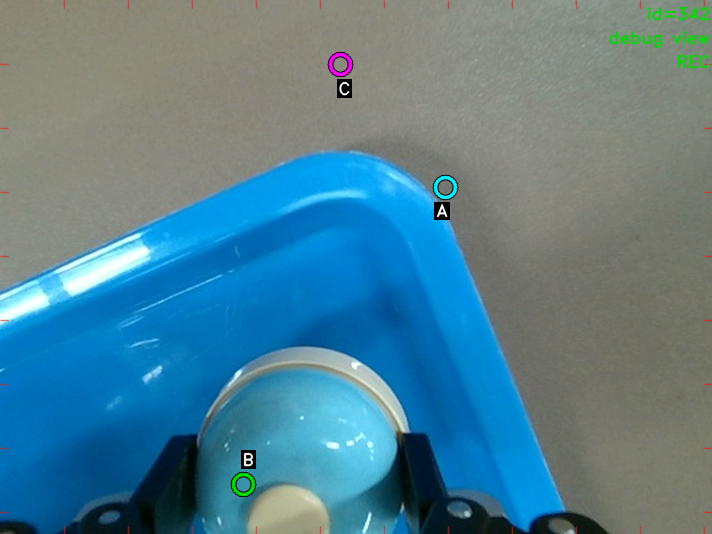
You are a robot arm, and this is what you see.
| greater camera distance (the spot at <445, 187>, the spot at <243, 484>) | The spot at <445, 187> |
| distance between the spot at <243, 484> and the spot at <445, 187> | 5 in |
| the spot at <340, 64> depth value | 7 in |
